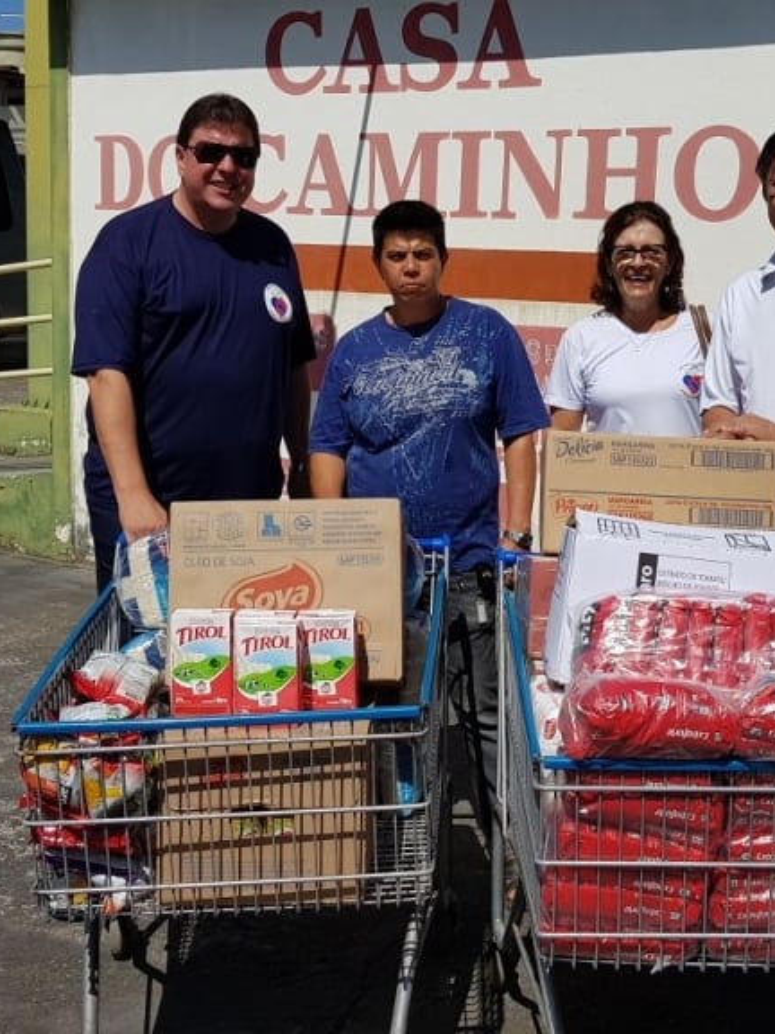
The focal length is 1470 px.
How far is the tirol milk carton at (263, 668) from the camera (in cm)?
272.7
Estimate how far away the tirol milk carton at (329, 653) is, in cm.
279.5
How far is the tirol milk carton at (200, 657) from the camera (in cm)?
271.9
